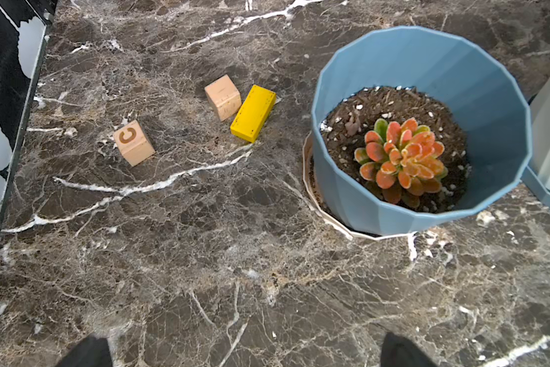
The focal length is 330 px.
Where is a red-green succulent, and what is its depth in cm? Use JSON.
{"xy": [403, 166], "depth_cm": 23.9}
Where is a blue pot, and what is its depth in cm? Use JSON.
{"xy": [410, 56], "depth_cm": 26.7}
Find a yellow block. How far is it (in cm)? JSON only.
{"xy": [261, 98], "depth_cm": 37.3}
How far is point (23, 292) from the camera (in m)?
0.332
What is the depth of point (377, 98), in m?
0.294
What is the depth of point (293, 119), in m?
0.374
